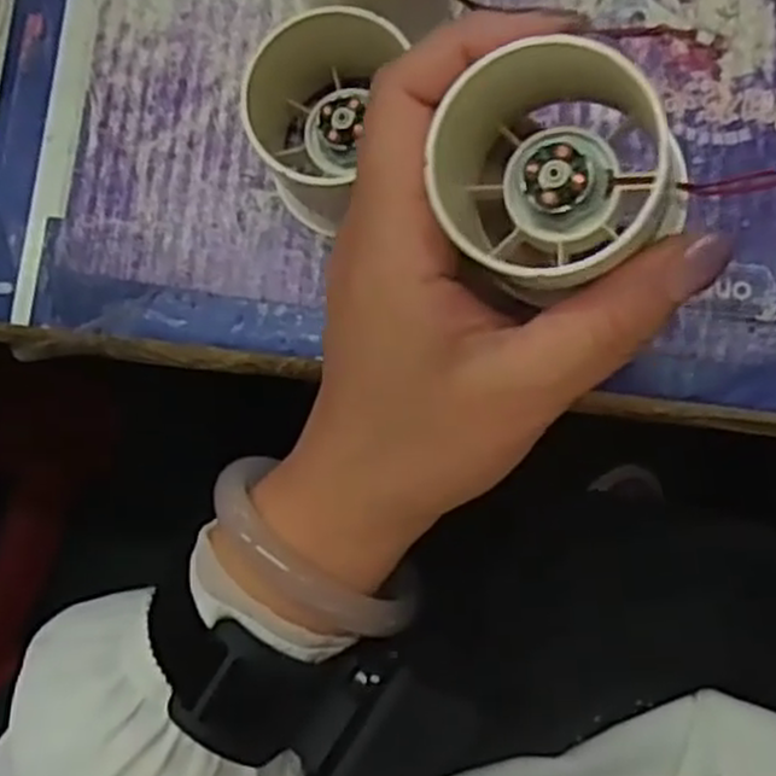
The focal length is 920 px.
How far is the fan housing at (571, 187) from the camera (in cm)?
21.4
